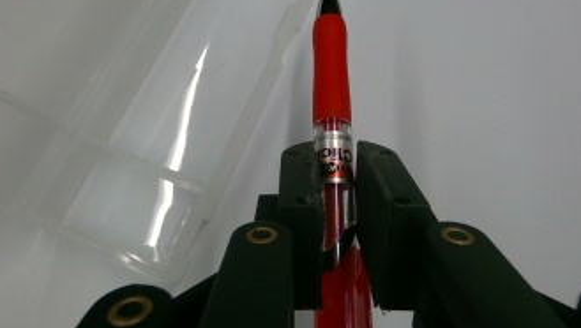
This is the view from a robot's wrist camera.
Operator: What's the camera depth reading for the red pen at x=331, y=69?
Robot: It's 4.1 inches away.
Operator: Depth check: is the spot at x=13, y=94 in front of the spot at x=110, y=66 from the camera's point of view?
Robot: Yes
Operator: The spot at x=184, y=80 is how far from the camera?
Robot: It's about 8.0 inches away.
